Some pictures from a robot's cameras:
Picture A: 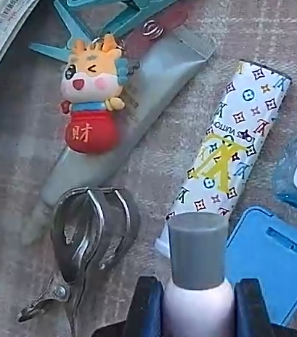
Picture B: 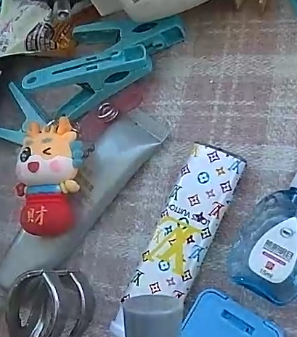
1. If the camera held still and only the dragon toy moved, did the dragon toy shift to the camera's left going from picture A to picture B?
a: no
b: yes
b: yes
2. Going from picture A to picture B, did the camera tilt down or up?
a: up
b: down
a: up
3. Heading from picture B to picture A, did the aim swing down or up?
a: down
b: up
a: down
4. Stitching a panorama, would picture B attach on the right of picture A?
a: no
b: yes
b: yes
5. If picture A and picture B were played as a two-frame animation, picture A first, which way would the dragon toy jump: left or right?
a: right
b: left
b: left
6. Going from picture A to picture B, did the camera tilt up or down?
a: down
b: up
b: up
